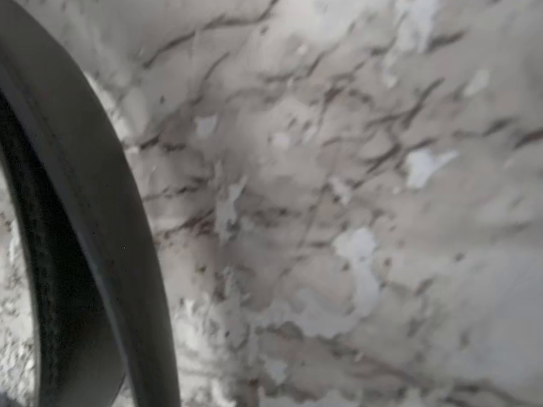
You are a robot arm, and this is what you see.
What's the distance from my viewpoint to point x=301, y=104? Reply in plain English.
It's roughly 10.4 cm from the lens.
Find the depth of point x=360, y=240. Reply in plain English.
Approximately 10.0 cm.
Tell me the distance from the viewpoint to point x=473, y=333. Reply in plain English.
I'd say 9.3 cm.
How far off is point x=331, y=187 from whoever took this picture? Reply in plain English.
Depth: 10.2 cm.
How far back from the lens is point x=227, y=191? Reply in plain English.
The camera is 11.2 cm from point x=227, y=191.
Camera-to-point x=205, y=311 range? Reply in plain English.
Approximately 11.5 cm.
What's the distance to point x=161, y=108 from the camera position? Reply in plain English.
11.9 cm or so.
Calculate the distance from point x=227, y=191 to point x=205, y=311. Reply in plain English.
Estimated: 3.0 cm.
